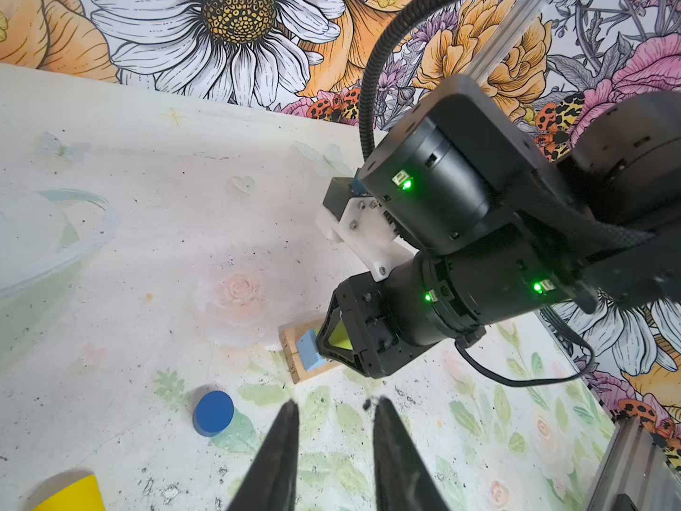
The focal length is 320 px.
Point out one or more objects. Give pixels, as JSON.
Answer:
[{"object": "green cube", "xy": [341, 335]}]

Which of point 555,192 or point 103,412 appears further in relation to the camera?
point 103,412

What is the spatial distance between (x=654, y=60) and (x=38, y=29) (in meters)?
0.922

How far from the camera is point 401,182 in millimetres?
148

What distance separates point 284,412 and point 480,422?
0.421 meters

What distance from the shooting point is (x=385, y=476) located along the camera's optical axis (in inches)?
2.94

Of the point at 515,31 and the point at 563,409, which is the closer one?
the point at 563,409

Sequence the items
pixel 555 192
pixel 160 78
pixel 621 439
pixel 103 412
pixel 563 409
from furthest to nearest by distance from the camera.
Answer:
pixel 621 439 → pixel 563 409 → pixel 160 78 → pixel 103 412 → pixel 555 192

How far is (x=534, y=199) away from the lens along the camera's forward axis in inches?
5.42

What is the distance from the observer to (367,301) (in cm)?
22.2

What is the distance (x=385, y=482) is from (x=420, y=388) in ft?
1.176

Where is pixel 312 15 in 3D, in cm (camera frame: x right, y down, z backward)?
(-4.4, -35.4, -48.3)

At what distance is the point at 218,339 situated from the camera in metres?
0.312

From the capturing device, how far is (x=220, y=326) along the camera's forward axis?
320 millimetres

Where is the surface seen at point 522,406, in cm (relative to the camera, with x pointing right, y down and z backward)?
(26.8, 20.7, -48.2)

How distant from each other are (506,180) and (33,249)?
1.202 ft

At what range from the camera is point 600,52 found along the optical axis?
59.3 cm

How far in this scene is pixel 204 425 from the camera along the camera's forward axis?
0.257 m
